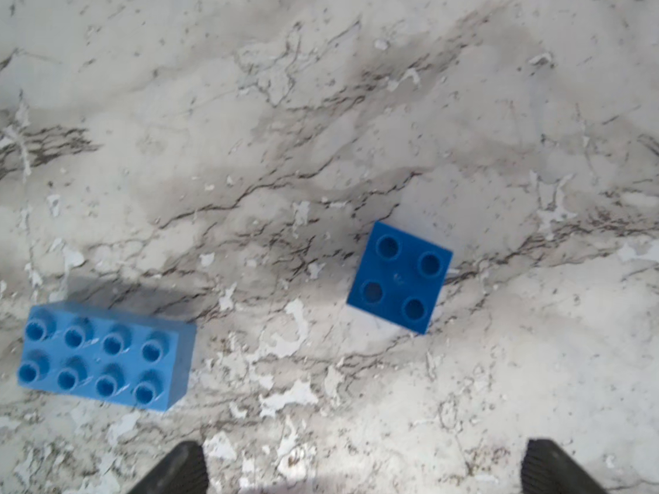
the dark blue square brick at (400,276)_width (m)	0.03
